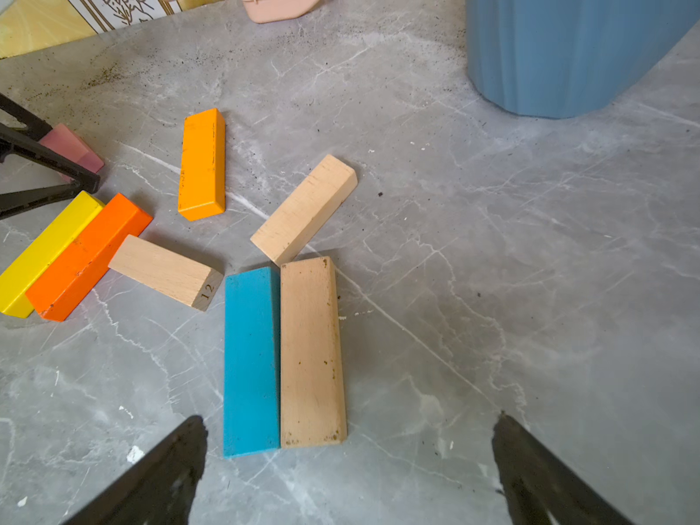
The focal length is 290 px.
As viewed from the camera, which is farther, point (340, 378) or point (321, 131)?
point (321, 131)

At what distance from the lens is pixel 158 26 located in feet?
1.10

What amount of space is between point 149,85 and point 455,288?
0.34 metres

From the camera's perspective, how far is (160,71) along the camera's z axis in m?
0.30

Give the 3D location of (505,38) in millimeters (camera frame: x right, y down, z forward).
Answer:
(82, -111, 160)

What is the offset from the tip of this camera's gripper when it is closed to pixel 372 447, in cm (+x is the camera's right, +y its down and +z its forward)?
(1.3, 3.5, 5.2)

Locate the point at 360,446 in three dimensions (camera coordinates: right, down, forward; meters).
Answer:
(0.005, 0.086, 0.148)

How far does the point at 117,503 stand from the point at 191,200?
7.17 inches

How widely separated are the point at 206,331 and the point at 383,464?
12.6cm

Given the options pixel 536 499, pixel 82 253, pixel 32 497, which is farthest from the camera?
pixel 82 253

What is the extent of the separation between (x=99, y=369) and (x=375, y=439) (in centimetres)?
18.1

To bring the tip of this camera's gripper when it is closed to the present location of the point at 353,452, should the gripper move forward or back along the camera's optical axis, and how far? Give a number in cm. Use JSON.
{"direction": "forward", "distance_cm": 5.2}

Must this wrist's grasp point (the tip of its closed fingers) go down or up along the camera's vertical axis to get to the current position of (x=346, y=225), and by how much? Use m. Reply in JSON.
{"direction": "up", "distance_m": 0.074}

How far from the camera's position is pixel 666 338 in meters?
0.14

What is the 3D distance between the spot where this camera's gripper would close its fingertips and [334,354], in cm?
5.8

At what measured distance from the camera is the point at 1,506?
0.16 meters

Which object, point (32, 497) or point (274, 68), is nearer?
point (32, 497)

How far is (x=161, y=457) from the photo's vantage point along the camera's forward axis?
0.07 metres

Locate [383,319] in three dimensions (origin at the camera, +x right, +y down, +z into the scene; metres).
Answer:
(0.019, 0.031, 0.169)

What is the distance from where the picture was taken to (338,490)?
0.467ft

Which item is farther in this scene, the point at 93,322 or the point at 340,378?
the point at 93,322

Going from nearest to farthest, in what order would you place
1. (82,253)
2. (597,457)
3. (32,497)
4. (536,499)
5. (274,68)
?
(536,499) < (597,457) < (32,497) < (82,253) < (274,68)

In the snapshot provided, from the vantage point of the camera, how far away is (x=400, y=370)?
15.8 centimetres

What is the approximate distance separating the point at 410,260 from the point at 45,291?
0.811ft

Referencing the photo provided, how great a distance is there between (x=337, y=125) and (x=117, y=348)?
21.3cm

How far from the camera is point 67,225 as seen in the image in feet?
0.70

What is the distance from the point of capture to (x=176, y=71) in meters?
0.30
